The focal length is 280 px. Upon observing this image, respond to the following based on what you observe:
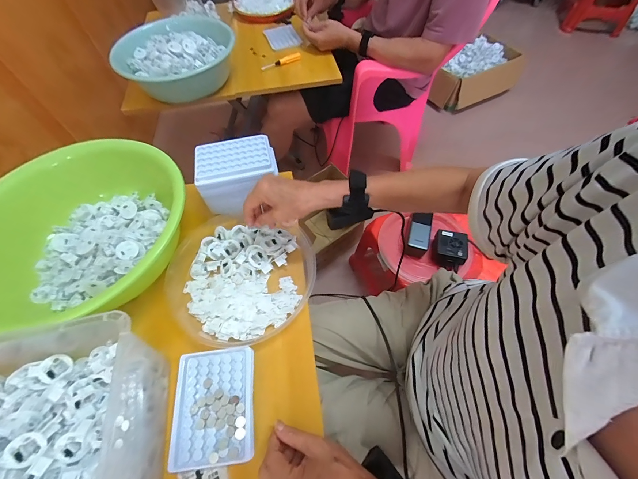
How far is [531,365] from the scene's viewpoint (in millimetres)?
218

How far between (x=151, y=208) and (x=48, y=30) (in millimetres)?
817

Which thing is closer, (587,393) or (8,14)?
(587,393)

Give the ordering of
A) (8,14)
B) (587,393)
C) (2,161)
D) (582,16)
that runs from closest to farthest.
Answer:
(587,393), (2,161), (8,14), (582,16)

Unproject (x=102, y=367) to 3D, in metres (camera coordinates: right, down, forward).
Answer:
(-0.264, 0.156, 0.342)

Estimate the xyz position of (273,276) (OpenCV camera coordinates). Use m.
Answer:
(-0.078, 0.063, 0.477)

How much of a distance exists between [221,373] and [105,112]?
1116mm

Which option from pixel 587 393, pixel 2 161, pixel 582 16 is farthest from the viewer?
pixel 582 16

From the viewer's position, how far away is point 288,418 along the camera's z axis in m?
0.379

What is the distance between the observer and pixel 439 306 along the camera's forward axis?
18.18 inches

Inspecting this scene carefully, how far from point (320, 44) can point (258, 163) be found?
0.570 metres

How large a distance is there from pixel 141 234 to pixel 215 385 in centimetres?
30.1

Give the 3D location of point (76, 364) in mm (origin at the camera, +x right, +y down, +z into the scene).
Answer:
(-311, 160, 360)

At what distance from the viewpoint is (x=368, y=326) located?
1.547 feet

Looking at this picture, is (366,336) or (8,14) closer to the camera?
(366,336)

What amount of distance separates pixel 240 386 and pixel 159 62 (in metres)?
0.763

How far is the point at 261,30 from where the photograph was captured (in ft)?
2.928

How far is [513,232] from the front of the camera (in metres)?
0.276

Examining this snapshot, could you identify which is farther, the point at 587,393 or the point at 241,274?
the point at 241,274

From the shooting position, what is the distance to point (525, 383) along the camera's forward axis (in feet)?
0.716

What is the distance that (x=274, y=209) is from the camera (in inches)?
15.51

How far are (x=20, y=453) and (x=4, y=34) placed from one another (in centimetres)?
105.5

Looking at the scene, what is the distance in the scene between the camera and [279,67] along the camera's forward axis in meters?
0.791
